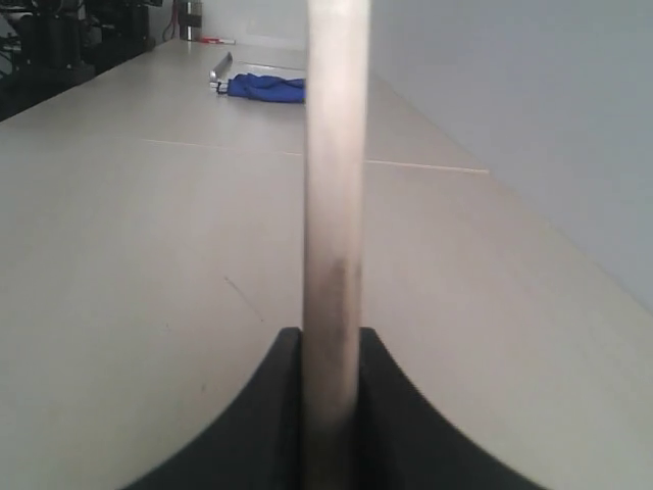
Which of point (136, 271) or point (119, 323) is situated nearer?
point (119, 323)

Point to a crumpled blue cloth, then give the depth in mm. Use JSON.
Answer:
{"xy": [267, 88], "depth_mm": 1047}

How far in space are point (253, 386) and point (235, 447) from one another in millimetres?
20

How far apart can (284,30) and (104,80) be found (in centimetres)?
98.5

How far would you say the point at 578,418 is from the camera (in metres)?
0.31

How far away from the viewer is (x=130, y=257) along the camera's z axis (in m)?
0.42

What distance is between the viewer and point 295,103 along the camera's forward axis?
103.8 cm

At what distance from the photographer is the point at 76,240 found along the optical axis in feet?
1.42

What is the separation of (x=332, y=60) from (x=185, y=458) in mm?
60

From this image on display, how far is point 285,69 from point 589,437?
51.69 inches

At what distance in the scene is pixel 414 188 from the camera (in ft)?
2.15

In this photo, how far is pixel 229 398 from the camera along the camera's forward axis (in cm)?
29.0

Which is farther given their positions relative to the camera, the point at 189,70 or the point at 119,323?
the point at 189,70

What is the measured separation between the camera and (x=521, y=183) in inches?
26.24

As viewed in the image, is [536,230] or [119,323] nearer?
[119,323]

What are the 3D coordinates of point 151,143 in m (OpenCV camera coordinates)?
(-0.239, -0.112, 0.696)

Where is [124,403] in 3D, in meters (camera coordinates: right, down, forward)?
(-0.109, 0.098, 0.278)

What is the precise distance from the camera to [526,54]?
2.210 feet
